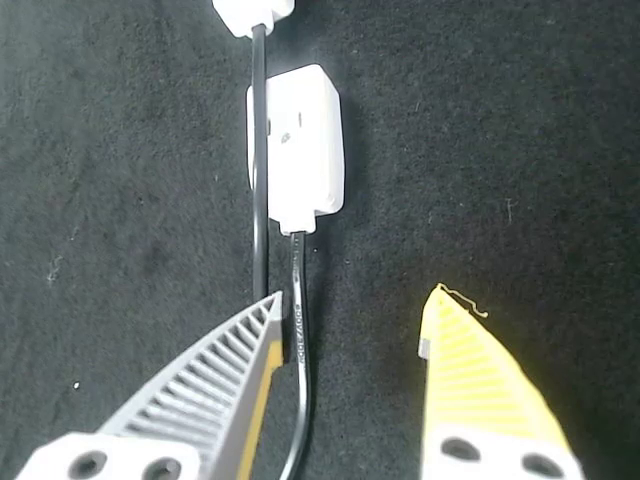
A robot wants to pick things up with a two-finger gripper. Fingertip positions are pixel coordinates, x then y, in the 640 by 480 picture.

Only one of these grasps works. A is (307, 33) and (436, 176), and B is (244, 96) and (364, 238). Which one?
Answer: B

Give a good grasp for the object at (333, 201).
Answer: [[239, 230], [378, 208]]

